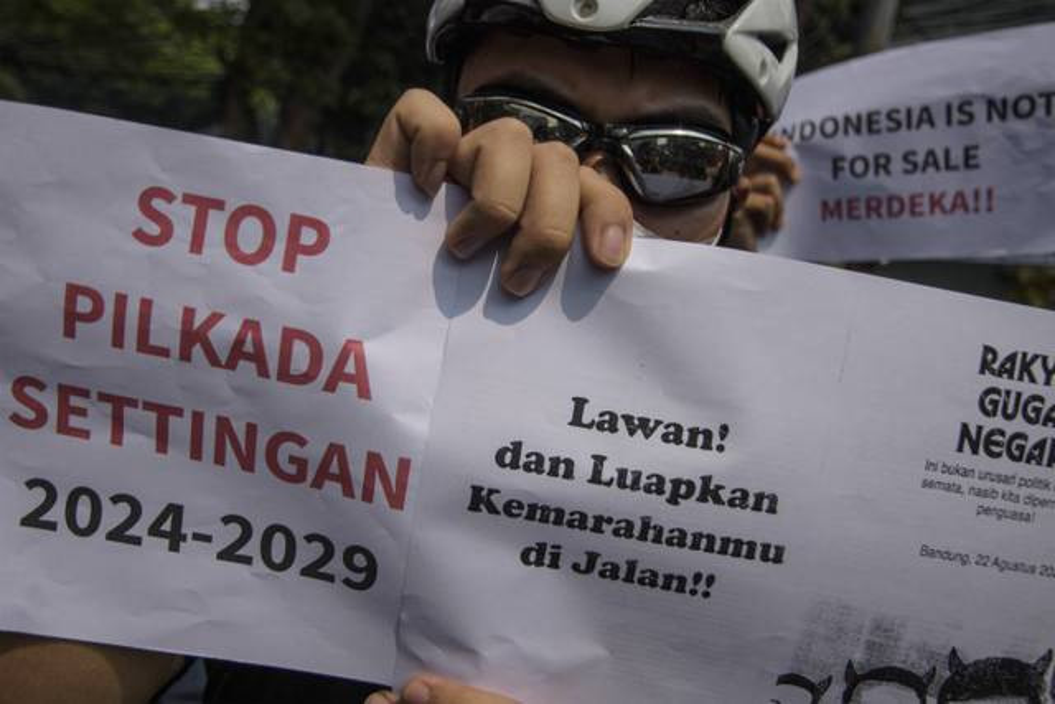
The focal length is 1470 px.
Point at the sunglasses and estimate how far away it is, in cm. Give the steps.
Position in the image: (627, 144)
Edge pixels: (459, 101), (739, 177)
Apparent size = √((739 - 459)² + (177 - 101)²) = 290 px
Physical size ≈ 13.5 cm
Depth = focal length × physical size / apparent size = 1470 × 13.5 / 290 = 68.4 cm
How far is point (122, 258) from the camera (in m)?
0.591
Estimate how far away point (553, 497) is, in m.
0.595
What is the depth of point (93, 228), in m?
0.591
